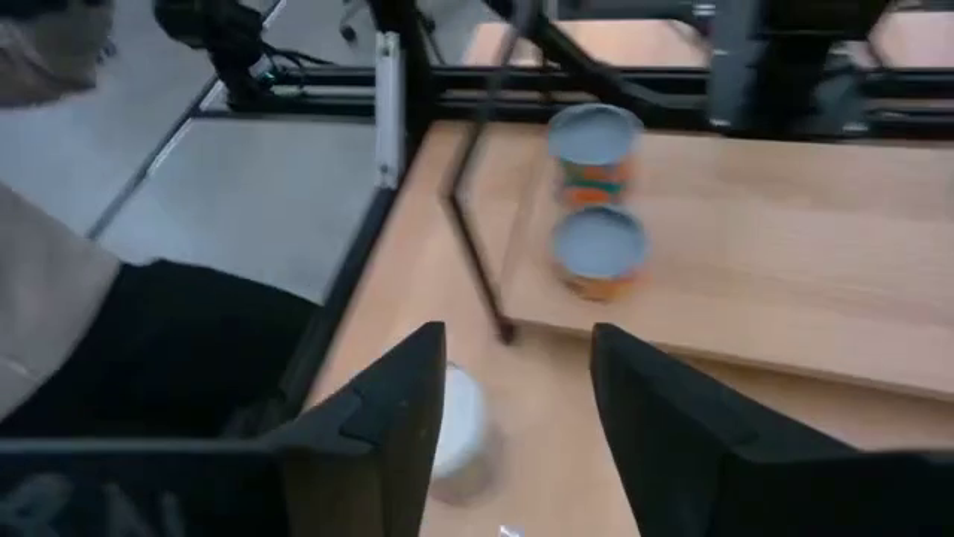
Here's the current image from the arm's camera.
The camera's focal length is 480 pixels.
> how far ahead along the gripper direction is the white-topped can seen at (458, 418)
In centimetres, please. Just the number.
12.2
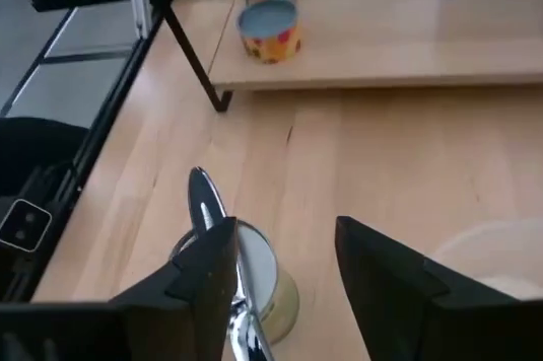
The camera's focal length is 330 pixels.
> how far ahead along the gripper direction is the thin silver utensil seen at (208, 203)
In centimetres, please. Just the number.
8.1
